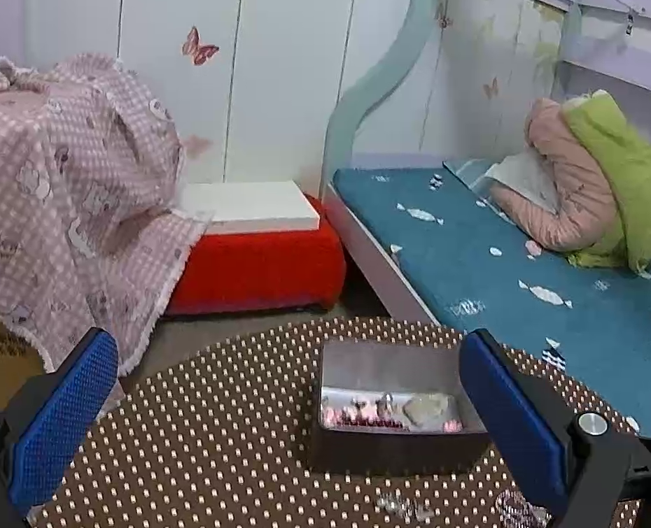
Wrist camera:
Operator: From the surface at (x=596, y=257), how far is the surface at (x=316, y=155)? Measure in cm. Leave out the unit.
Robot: 109.4
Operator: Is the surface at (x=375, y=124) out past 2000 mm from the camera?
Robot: No
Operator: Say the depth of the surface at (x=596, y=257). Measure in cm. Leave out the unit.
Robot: 124.5
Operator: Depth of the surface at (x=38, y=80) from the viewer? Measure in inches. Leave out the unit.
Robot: 33.1
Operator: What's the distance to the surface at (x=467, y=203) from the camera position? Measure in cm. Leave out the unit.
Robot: 154.1
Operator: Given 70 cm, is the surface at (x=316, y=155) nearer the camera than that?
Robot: No
